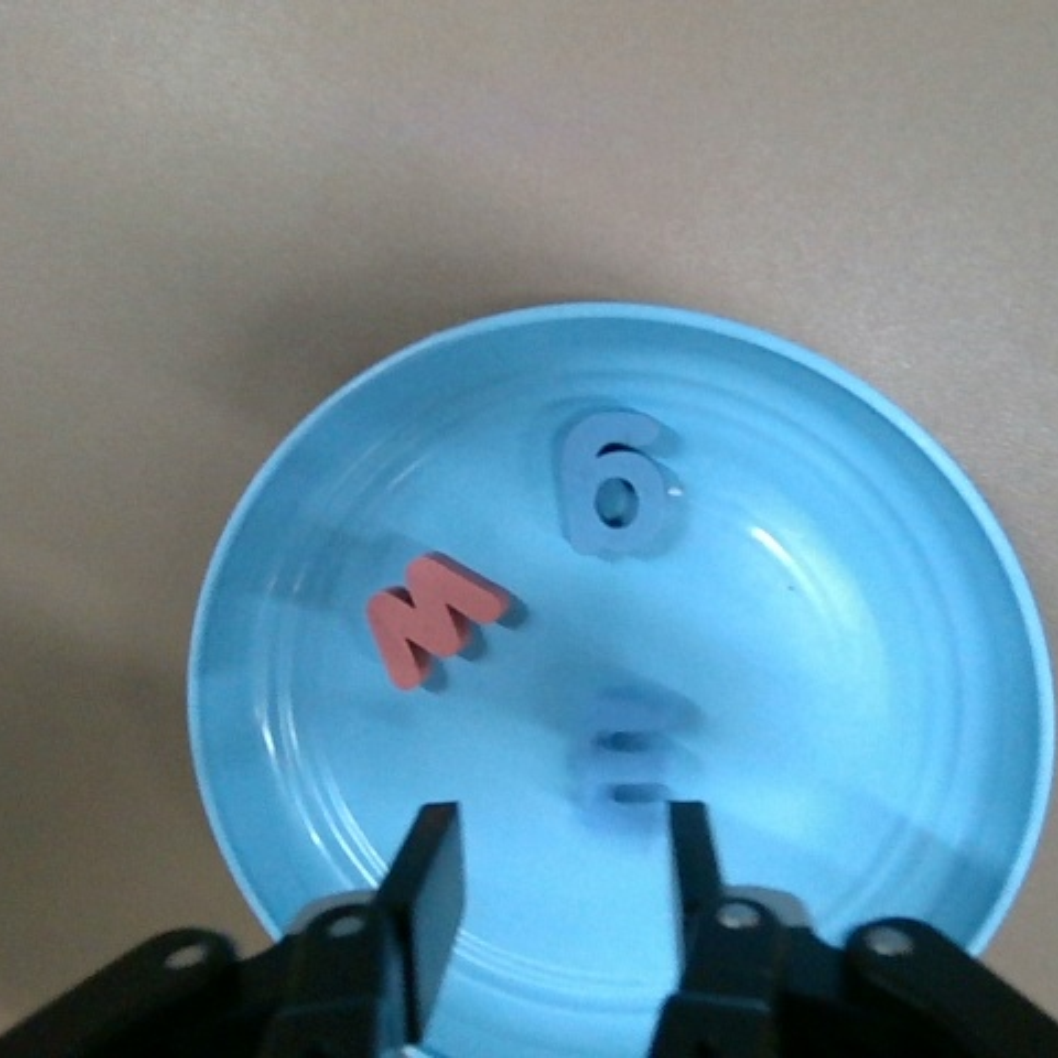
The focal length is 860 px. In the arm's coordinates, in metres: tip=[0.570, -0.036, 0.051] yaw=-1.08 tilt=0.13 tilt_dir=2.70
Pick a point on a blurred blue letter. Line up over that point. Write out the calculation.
Blurred blue letter: at (635, 752)
Where the gripper would land: (595, 731)
Gap right in the image ≈ 0.010 m
Gap up in the image ≈ -0.005 m
Image right, in the arm's axes = (cos(yaw), sin(yaw)) = (cos(-1.08), sin(-1.08)) = (0.471, -0.882)
Image up, in the arm's axes = (-sin(yaw), cos(yaw)) = (0.882, 0.471)
Move = gap right * image right + gap up * image up = 0.010 * (0.471, -0.882) + (-0.005) * (0.882, 0.471) = (0.000, -0.011) m
New position = tip + move = (0.570, -0.036) + (0.000, -0.011) = (0.570, -0.047) m
Distance to move = sqrt(0.000^2 + (-0.011)^2) = 0.011 m
Lined up before moving (within 0.02 m)? 0.011 < 0.02, so yes
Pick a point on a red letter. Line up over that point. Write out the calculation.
Red letter: at (441, 620)
Where the gripper would land: (595, 731)
Gap right in the image ≈ -0.036 m
Gap up in the image ≈ 0.031 m
Image right, in the arm's axes = (cos(yaw), sin(yaw)) = (cos(-1.08), sin(-1.08)) = (0.471, -0.882)
Image up, in the arm's axes = (-sin(yaw), cos(yaw)) = (0.882, 0.471)
Move = gap right * image right + gap up * image up = -0.036 * (0.471, -0.882) + 0.031 * (0.882, 0.471) = (0.010, 0.046) m
New position = tip + move = (0.570, -0.036) + (0.010, 0.046) = (0.580, 0.010) m
Distance to move = sqrt(0.010^2 + 0.046^2) = 0.047 m
Lined up before moving (within 0.02 m)? 0.047 >= 0.02, so no
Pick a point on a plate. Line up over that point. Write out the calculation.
Plate: at (880, 664)
Where the gripper would land: (595, 731)
Gap right in the image ≈ 0.068 m
Gap up in the image ≈ 0.019 m
Image right, in the arm's axes = (cos(yaw), sin(yaw)) = (cos(-1.08), sin(-1.08)) = (0.471, -0.882)
Image up, in the arm's axes = (-sin(yaw), cos(yaw)) = (0.882, 0.471)
Move = gap right * image right + gap up * image up = 0.068 * (0.471, -0.882) + 0.019 * (0.882, 0.471) = (0.049, -0.051) m
New position = tip + move = (0.570, -0.036) + (0.049, -0.051) = (0.619, -0.087) m
Distance to move = sqrt(0.049^2 + (-0.051)^2) = 0.071 m
Lined up before moving (within 0.02 m)? 0.071 >= 0.02, so no
